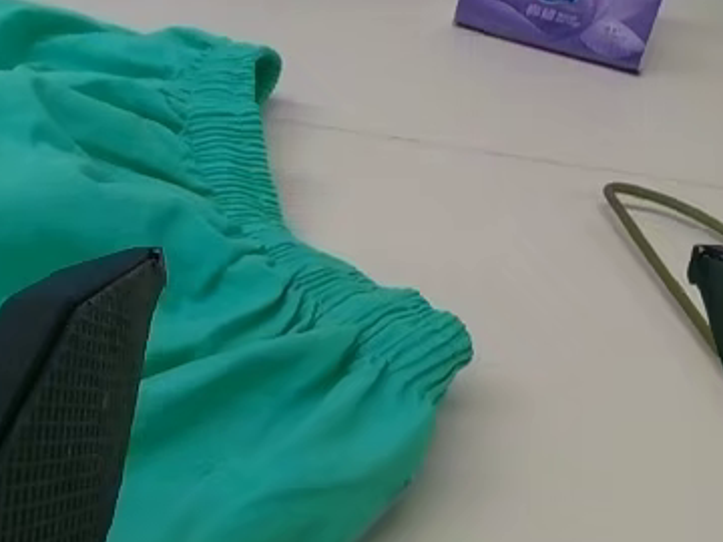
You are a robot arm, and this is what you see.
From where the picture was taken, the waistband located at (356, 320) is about 20.6 cm away.
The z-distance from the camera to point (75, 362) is 7.6 cm.
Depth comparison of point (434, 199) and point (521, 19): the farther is point (521, 19).
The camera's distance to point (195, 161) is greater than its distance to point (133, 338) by 17.8 cm.
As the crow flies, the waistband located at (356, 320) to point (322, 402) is 2.9 cm.
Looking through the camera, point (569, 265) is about 26.8 cm away.
